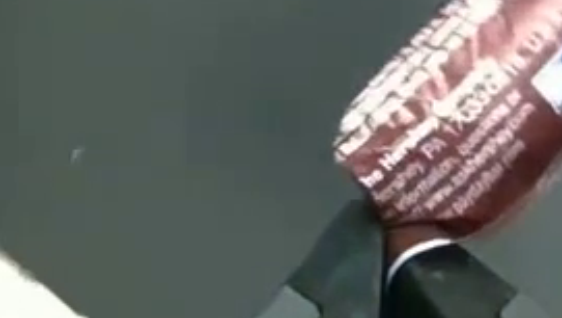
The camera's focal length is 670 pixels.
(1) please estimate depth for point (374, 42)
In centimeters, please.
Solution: roughly 24.7 centimeters
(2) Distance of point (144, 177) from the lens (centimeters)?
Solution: roughly 23.5 centimeters
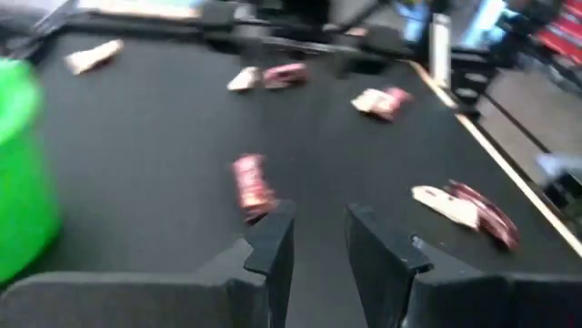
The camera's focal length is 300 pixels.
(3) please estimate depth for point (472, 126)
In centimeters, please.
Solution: roughly 52.0 centimeters
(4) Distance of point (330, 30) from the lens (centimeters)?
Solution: roughly 27.1 centimeters
